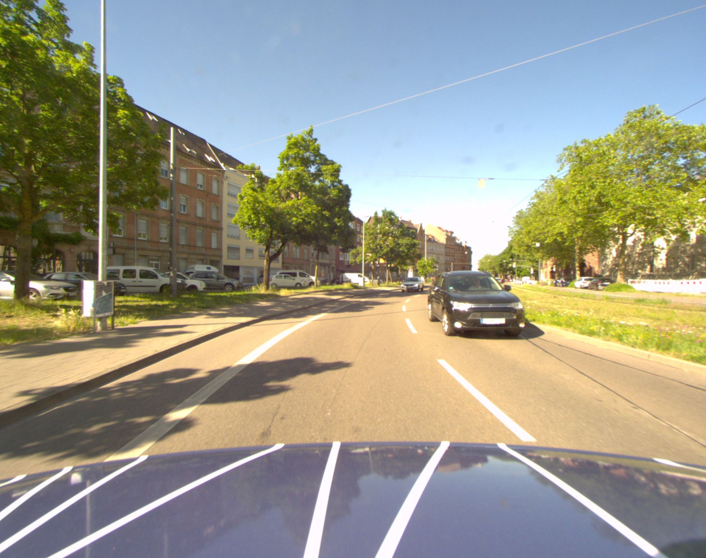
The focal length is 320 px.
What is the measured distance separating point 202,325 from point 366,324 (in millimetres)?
5373

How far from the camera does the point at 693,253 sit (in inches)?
1571

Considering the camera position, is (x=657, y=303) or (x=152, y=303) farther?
(x=657, y=303)

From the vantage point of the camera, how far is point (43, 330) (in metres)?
8.31

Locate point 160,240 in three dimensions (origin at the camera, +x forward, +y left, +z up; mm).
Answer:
(31877, 19781, 3914)

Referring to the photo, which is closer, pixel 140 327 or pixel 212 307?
pixel 140 327

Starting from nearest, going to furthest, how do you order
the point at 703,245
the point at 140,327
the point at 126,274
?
the point at 140,327, the point at 126,274, the point at 703,245

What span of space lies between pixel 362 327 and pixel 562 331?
5498mm

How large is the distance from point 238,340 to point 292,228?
14.8 m

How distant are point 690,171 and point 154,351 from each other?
4293 cm

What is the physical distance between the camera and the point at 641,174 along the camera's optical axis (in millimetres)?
31375

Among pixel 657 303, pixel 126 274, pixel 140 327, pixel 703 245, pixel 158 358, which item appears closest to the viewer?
pixel 158 358

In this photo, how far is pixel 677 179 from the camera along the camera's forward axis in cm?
2937

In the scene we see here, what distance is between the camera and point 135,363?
18.8 feet

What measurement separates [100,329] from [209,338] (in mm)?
2629

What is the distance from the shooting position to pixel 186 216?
34805 millimetres

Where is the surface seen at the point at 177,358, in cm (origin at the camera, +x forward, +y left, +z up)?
(655, 373, -167)

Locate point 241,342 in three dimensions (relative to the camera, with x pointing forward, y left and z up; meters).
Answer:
(8.17, 2.94, -1.64)

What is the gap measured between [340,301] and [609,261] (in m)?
67.5

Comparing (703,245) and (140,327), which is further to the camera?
(703,245)

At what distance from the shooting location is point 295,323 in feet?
38.3

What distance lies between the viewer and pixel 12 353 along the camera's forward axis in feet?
19.0

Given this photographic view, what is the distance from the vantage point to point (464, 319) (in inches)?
320
